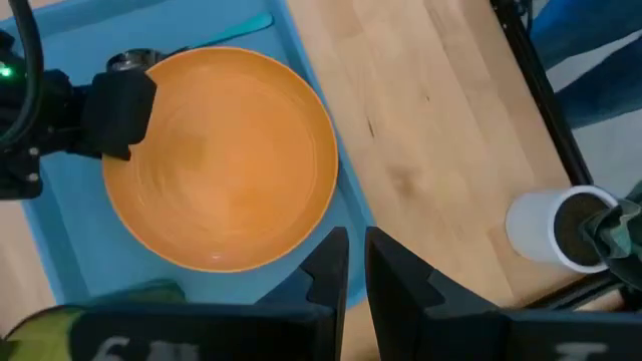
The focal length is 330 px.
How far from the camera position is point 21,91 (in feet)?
0.761

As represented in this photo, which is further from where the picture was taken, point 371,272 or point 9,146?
point 9,146

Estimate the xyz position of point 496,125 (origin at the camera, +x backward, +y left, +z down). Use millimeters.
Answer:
(-441, -235, -79)

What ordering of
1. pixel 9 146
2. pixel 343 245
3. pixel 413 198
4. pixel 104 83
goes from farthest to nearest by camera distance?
pixel 413 198
pixel 104 83
pixel 9 146
pixel 343 245

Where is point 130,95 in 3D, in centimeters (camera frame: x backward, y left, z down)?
(-26.0, 15.6, -7.1)

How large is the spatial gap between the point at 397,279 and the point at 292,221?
12.44 inches

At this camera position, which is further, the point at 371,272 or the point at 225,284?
the point at 225,284

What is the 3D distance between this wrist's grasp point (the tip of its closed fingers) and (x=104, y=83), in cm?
26.6

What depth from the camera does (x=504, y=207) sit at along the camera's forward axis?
1.407 ft

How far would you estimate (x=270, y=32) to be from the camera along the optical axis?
1.424 ft

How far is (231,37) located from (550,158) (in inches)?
18.13

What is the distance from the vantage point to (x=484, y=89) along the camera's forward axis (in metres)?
0.446

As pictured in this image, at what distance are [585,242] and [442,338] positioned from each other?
409 millimetres

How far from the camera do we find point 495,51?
0.454m

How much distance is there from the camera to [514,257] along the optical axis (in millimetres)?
422

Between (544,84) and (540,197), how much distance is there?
0.567 feet

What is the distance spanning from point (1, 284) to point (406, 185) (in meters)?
0.505

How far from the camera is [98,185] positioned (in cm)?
40.0

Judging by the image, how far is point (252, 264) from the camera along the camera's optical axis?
35.3 centimetres

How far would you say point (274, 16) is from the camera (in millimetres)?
434

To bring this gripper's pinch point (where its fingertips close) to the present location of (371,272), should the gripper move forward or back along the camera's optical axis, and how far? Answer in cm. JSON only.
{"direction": "back", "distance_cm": 1.8}

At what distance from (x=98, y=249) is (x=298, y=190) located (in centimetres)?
25.4

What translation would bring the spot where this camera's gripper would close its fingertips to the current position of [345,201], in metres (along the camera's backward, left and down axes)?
(-0.306, -0.017, 0.003)

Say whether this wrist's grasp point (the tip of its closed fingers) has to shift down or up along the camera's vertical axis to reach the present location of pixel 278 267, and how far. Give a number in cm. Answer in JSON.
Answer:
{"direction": "down", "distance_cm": 8.5}

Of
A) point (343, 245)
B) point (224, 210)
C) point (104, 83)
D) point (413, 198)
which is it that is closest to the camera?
point (343, 245)

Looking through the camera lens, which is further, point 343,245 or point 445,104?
point 445,104

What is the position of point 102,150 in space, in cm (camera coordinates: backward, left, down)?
(-26.4, 18.1, -2.7)
